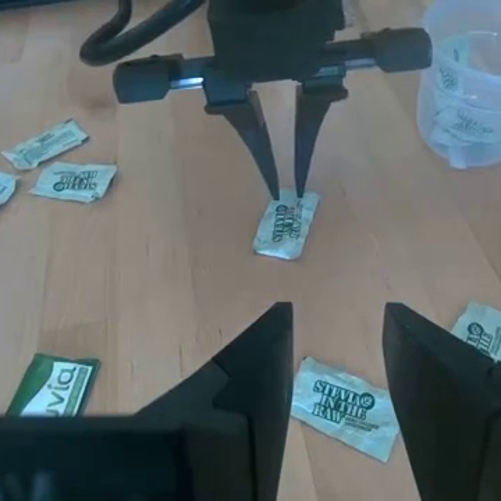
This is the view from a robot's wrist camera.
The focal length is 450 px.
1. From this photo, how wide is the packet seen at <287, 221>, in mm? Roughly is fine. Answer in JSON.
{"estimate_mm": 34}
